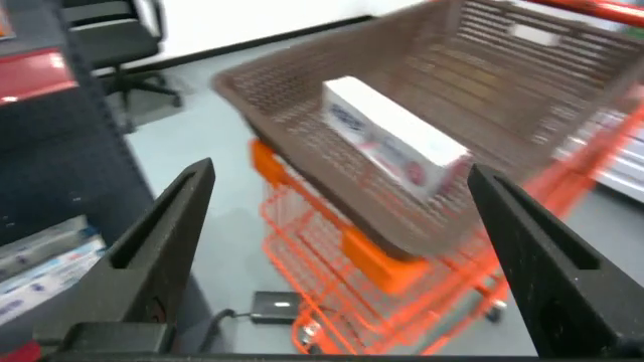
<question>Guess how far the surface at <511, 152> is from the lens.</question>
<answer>It's 44.2 centimetres away.</answer>
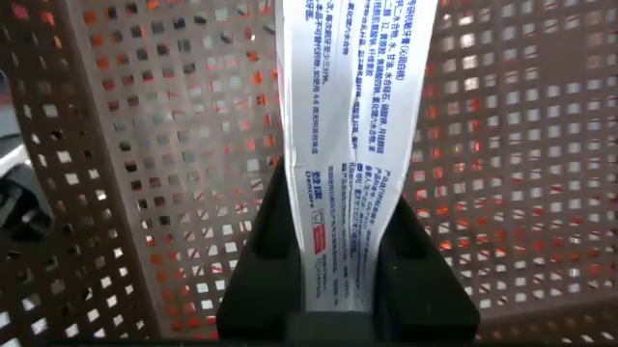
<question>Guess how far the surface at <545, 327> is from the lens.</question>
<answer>It's 19.4 centimetres away.</answer>
